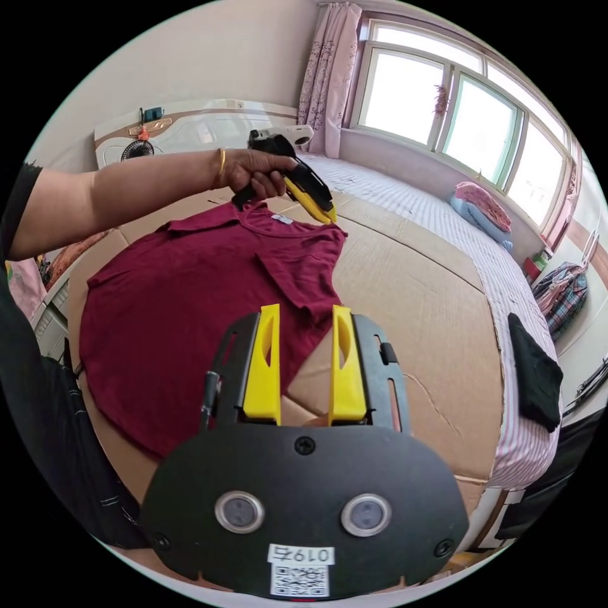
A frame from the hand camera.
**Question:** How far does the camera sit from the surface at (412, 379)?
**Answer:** It's roughly 28 cm from the lens.

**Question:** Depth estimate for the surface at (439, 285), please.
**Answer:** It's about 46 cm away.

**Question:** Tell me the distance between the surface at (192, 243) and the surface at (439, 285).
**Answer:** Around 76 cm, point to point.

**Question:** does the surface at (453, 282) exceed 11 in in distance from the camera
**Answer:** Yes.

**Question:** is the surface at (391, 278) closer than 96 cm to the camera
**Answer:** Yes.

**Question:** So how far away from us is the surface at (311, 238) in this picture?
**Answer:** Estimated at 49 cm.

